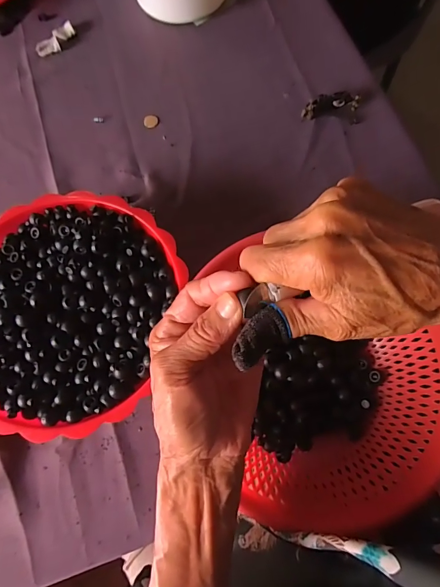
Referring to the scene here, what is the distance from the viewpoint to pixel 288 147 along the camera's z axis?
49.7 centimetres

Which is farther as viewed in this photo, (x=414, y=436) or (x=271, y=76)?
(x=271, y=76)

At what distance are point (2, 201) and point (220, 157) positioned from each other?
294 millimetres

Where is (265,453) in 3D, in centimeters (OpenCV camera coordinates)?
(4.5, 16.1, 37.1)

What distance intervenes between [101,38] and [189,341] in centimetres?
58.0

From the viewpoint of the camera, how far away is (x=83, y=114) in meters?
0.522

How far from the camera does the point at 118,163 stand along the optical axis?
1.636 ft

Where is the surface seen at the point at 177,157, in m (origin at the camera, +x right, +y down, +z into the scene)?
(-0.058, -0.184, 0.499)

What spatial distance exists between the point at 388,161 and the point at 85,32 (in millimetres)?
492

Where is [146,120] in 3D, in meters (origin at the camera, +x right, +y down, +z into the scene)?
(-0.103, -0.242, 0.517)

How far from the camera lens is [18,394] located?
13.75 inches

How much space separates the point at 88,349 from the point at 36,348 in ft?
0.156

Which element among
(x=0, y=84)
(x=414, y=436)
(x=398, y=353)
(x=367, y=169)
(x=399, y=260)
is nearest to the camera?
(x=399, y=260)

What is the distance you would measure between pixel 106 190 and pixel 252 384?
0.360m

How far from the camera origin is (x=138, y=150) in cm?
50.4

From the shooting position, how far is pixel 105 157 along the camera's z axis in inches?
19.74

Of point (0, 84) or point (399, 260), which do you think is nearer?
point (399, 260)

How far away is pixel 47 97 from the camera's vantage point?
534 mm

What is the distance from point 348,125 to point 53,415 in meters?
0.500

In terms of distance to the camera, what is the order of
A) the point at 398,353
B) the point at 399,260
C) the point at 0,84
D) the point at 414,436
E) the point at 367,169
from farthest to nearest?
the point at 0,84
the point at 367,169
the point at 398,353
the point at 414,436
the point at 399,260

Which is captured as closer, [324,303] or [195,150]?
[324,303]

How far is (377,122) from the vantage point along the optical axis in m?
0.495

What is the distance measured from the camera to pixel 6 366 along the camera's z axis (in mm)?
354
